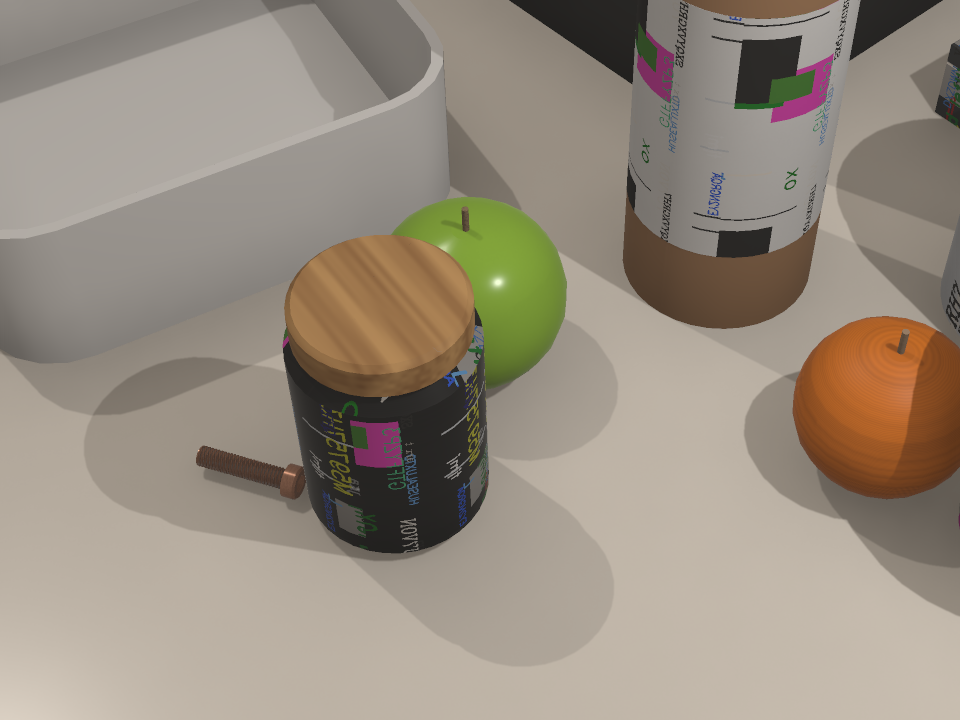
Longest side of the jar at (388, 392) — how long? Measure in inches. 4.4
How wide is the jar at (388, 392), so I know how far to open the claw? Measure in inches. 2.5
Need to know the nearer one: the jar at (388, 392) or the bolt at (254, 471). jar
